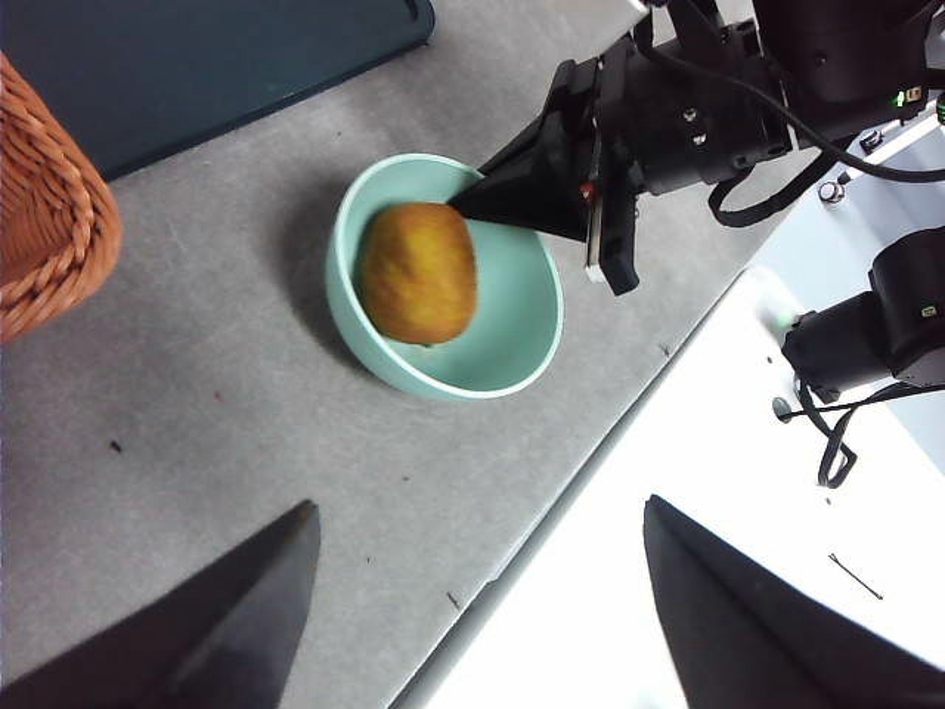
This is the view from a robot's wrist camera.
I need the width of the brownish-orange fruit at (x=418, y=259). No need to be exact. Approximately 0.05 m.
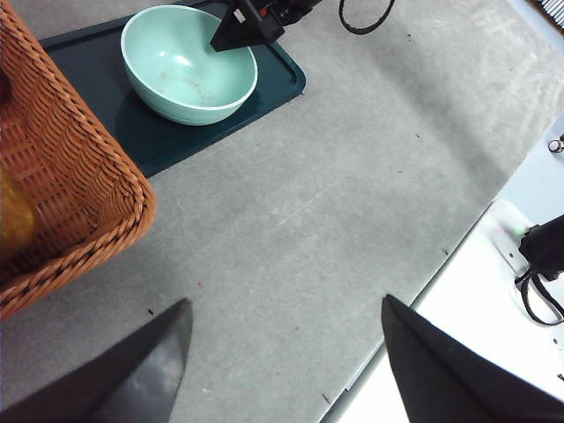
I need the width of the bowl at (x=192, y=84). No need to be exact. Approximately 0.12 m.
